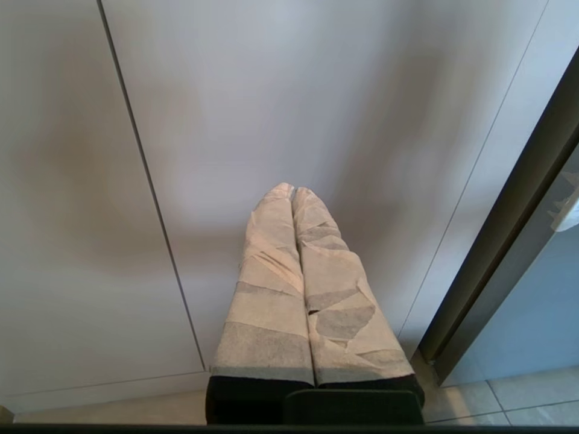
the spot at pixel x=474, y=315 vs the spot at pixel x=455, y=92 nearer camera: The spot at pixel x=455, y=92
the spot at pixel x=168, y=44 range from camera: 0.388 m
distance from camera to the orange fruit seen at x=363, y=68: Not in frame
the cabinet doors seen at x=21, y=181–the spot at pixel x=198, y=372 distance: 0.627 m
